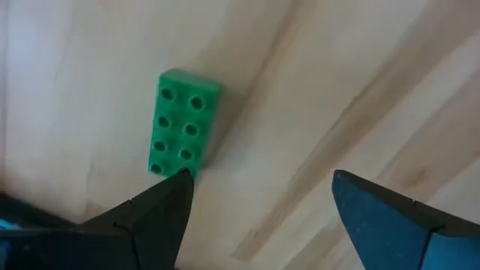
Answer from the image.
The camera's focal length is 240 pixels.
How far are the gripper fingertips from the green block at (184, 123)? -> I'd put it at 0.051 m.
